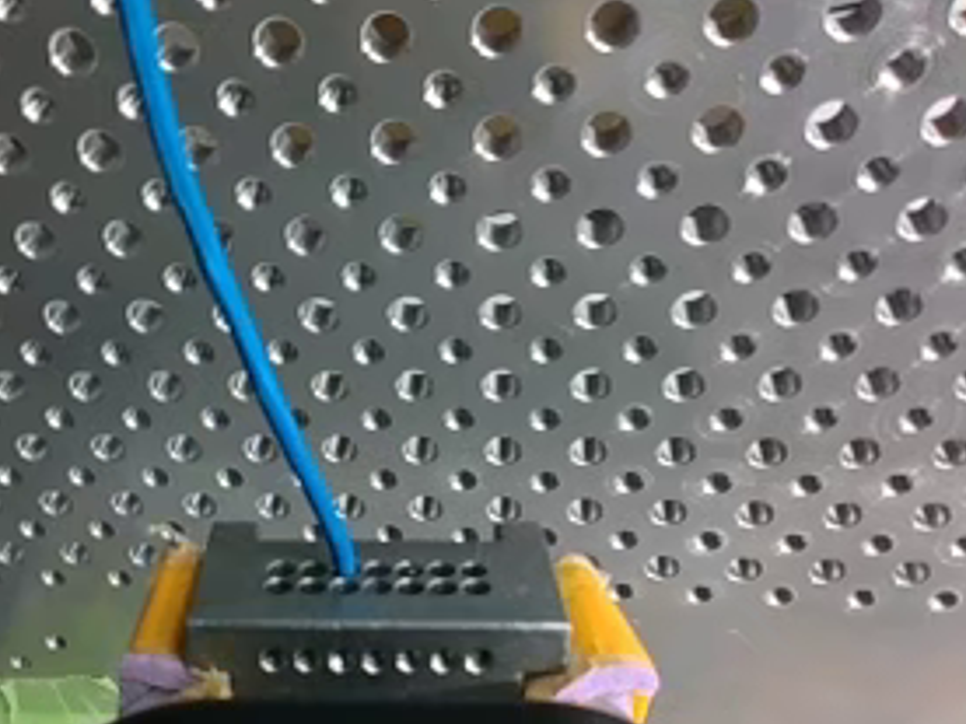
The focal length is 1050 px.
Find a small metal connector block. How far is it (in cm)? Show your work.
Location: (446, 624)
Opposite edges: (190, 612), (565, 612)
Size in the image = 565 − 190 = 375 px
True size ≈ 4.0 cm
Depth = focal length × true size ÷ size in the image = 1050 × 4.0 ÷ 375 = 11.2 cm
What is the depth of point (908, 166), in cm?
19.7
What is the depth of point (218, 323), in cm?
24.0
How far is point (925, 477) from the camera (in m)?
0.244
